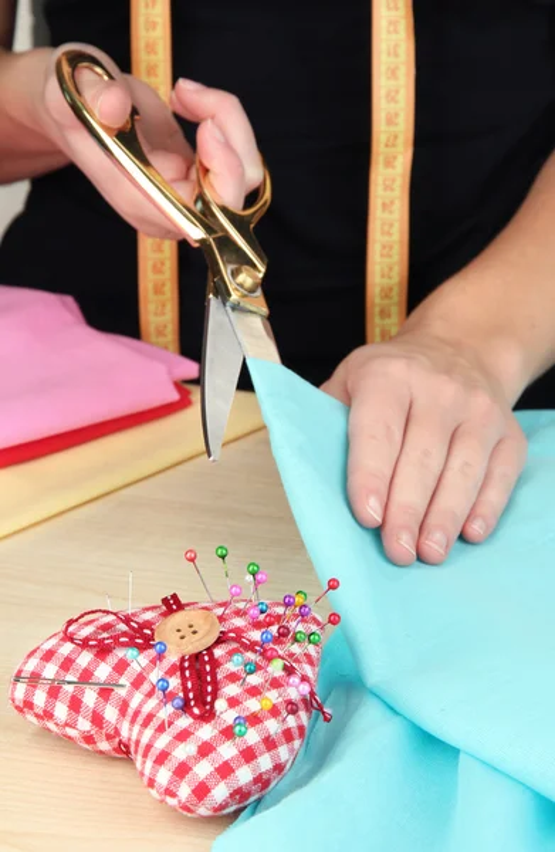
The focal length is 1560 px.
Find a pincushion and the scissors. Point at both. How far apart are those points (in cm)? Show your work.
Pincushion: at (183, 695), depth ≈ 61.9 cm
Scissors: at (217, 243), depth ≈ 77.8 cm
Difference in the image plane ≈ 19.8 cm
Depth difference = 77.8 - 61.9 = 15.9 cm
Straight-line distance = sqrt(difference in the image plane^2 + depth difference^2) = sqrt(19.8^2 + 15.9^2) = 25.4 cm
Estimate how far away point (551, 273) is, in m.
0.931
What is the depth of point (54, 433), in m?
0.940
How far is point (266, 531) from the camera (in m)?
0.829
